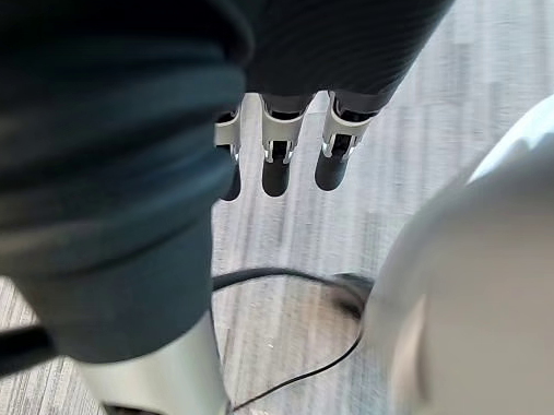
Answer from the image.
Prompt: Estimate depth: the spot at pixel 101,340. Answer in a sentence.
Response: Seen from the camera, the spot at pixel 101,340 lies at a depth of 5.8 cm.

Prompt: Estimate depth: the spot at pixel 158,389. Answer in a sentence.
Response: Seen from the camera, the spot at pixel 158,389 lies at a depth of 6.3 cm.

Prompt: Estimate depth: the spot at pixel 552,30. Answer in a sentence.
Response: Seen from the camera, the spot at pixel 552,30 lies at a depth of 59.8 cm.

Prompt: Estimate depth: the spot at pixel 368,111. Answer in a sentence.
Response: Seen from the camera, the spot at pixel 368,111 lies at a depth of 12.6 cm.

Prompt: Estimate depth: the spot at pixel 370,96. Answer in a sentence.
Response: Seen from the camera, the spot at pixel 370,96 lies at a depth of 10.8 cm.

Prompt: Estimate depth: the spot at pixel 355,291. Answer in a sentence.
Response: Seen from the camera, the spot at pixel 355,291 lies at a depth of 59.6 cm.

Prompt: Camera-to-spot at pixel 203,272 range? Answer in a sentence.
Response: Along the camera's viewing axis, the spot at pixel 203,272 is 6.7 cm out.

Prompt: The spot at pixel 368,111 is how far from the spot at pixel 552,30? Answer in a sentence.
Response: The spot at pixel 552,30 and the spot at pixel 368,111 sit about 69.7 cm from each other.

